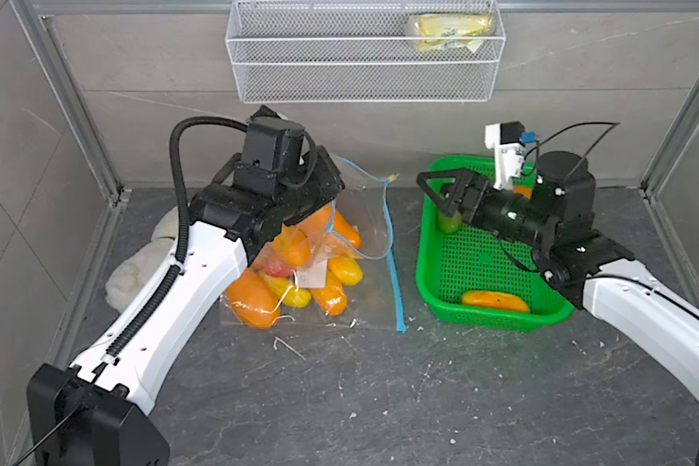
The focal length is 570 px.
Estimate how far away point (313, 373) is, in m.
0.956
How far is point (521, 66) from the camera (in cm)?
104.5
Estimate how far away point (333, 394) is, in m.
0.929
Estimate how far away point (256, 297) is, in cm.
98.1
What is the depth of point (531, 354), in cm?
98.2
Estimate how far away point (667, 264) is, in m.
1.119
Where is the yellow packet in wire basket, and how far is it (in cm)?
(425, 24), 87.1 cm
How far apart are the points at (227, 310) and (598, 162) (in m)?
0.846
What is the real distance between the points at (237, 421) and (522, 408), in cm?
45.9
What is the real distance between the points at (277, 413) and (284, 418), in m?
0.017
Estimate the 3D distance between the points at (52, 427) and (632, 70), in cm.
107.5
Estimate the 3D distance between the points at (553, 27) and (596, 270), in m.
0.552
